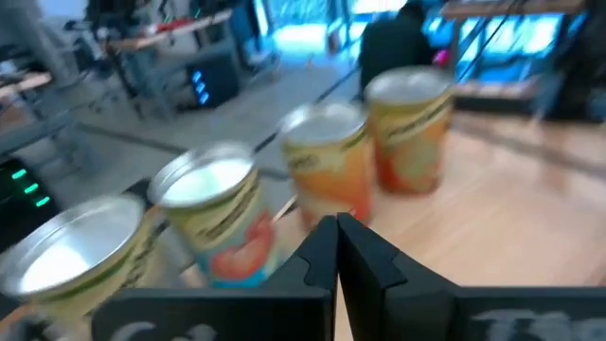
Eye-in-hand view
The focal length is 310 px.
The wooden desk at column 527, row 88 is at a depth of 732 mm.
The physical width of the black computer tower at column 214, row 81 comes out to 550 mm.
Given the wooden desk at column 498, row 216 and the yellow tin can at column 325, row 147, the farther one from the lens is the wooden desk.
